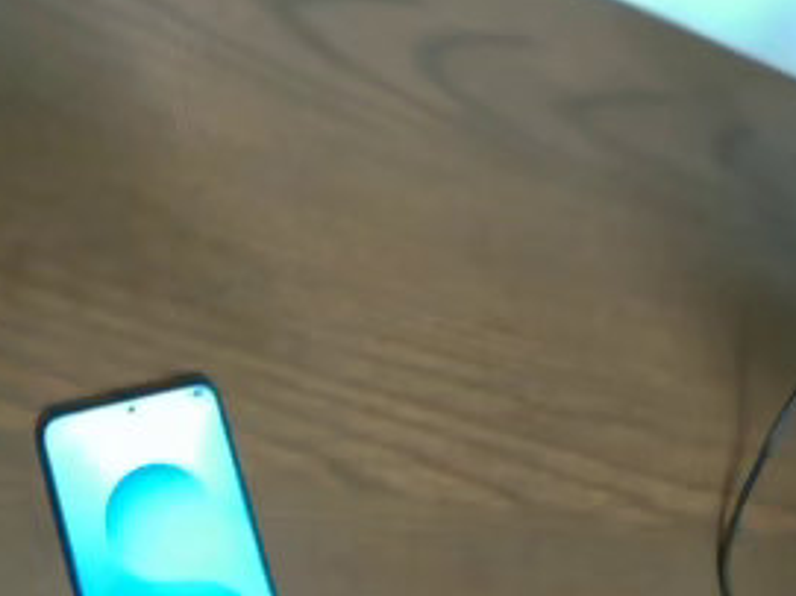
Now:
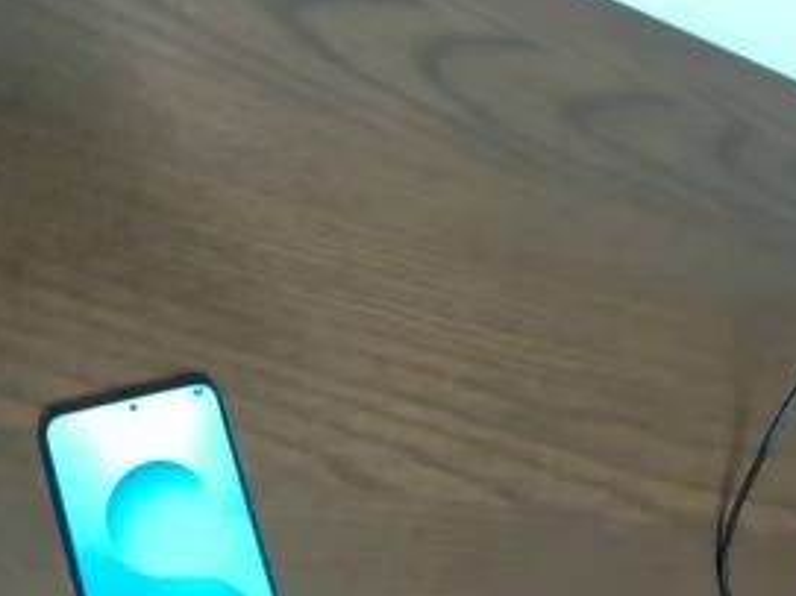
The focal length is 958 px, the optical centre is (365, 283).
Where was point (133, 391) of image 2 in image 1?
[131, 393]
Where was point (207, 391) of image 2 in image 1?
[206, 393]
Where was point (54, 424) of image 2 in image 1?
[52, 426]
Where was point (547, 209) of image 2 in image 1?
[548, 209]
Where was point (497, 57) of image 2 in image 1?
[498, 55]
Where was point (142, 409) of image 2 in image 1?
[140, 411]
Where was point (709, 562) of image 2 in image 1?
[710, 563]
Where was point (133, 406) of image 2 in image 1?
[131, 408]
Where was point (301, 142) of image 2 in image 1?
[300, 141]
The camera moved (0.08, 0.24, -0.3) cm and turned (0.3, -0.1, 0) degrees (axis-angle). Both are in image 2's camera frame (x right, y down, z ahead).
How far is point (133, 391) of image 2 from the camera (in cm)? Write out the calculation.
Match in image 1: (131, 393)
Lens distortion: small
With the camera's turn undone = (131, 393) rotated by (-0.3, 0.1, 0) degrees = (133, 398)
Disparity in y = 398 - 391 = 7 px, too small to triangulate
Estimated depth ≈ 39.6 cm
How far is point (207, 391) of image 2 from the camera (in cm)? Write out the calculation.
Match in image 1: (206, 393)
Lens distortion: small
With the camera's turn undone = (206, 393) rotated by (-0.3, 0.1, 0) degrees = (208, 398)
Disparity in y = 398 - 391 = 7 px, too small to triangulate
Estimated depth ≈ 40.4 cm
